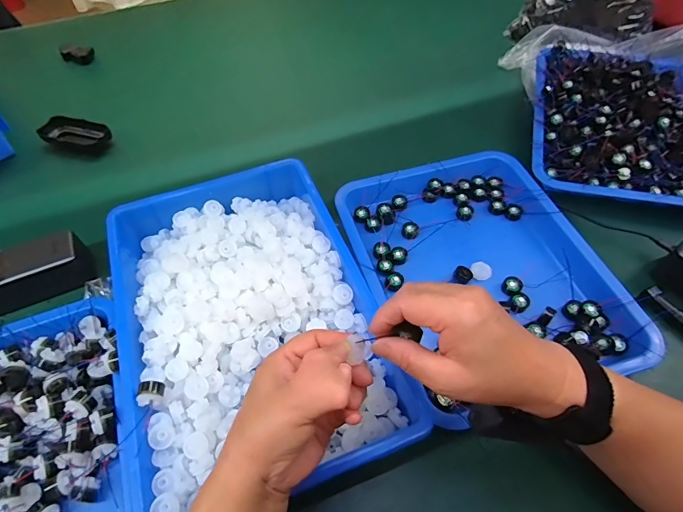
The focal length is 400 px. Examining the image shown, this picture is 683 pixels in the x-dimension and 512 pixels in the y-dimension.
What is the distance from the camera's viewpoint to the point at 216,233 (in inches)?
18.85

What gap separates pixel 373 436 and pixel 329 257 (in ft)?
0.613

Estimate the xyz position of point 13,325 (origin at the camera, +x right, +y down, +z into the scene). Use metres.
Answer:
(-0.342, 0.073, 0.405)

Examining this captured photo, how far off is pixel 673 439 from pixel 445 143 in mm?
472

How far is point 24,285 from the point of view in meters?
0.447

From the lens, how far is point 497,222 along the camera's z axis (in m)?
0.527

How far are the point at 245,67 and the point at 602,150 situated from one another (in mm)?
673

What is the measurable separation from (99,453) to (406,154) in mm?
555

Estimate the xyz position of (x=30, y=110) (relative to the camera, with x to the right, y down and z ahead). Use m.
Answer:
(-0.540, -0.251, 0.689)

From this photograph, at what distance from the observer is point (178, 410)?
346 mm

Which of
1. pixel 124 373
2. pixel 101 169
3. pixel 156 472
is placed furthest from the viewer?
pixel 101 169

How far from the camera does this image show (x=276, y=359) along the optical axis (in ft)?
0.925

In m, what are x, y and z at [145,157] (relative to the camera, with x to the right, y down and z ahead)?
(-0.329, -0.163, 0.664)

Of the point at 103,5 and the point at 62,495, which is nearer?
the point at 62,495

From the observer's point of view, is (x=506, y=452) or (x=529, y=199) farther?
(x=529, y=199)

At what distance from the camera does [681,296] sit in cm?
46.1

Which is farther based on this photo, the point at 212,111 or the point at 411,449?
the point at 212,111

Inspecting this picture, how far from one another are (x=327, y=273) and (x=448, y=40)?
0.665 metres

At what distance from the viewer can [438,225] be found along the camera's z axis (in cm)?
51.6

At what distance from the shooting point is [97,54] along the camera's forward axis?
82.6 cm

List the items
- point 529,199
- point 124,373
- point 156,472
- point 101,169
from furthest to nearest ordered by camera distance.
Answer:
point 101,169 > point 529,199 > point 124,373 > point 156,472

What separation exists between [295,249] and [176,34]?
2.317ft

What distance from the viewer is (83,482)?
0.335 m
